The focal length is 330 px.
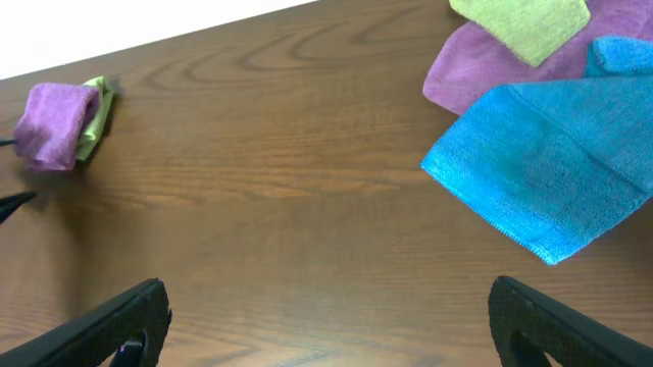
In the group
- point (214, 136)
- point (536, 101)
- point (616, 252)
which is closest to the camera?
point (616, 252)

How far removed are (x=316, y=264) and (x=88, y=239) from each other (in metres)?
0.376

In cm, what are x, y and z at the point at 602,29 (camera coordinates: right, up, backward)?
(30.5, 16.7, -35.9)

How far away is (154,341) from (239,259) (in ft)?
1.116

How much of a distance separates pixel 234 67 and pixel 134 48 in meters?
0.267

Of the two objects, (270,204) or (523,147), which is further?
(270,204)

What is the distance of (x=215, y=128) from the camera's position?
0.512 m

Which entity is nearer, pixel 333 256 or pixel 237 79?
pixel 333 256

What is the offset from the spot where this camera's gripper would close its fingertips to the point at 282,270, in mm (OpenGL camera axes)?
(-49, -71, -302)

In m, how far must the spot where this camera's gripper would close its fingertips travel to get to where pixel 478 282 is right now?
0.291

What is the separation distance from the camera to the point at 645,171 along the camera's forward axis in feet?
0.996

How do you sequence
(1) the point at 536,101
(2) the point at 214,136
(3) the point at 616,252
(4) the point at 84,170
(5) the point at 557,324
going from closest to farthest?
(5) the point at 557,324 → (3) the point at 616,252 → (1) the point at 536,101 → (2) the point at 214,136 → (4) the point at 84,170

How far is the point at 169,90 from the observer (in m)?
0.579

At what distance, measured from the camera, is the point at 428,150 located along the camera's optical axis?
15.66 inches

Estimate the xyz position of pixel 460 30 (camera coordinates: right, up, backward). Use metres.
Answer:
(0.177, 0.196, -0.424)

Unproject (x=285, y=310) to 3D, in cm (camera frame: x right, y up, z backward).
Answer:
(-4.4, -14.7, -37.8)

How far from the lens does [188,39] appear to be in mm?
619

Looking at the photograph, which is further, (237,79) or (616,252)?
(237,79)

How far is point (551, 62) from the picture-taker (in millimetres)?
371

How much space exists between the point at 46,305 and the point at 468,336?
57.4 centimetres

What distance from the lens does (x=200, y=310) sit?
408 millimetres

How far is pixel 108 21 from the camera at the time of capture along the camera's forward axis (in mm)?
640

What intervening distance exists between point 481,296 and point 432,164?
0.149 m

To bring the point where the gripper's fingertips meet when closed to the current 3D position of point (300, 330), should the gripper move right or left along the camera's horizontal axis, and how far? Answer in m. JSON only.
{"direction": "left", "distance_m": 0.025}

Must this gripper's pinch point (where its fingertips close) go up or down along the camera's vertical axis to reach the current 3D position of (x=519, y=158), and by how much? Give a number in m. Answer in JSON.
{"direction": "up", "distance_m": 0.060}

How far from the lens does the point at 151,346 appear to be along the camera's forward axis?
0.285 ft

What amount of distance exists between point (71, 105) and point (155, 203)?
0.775ft
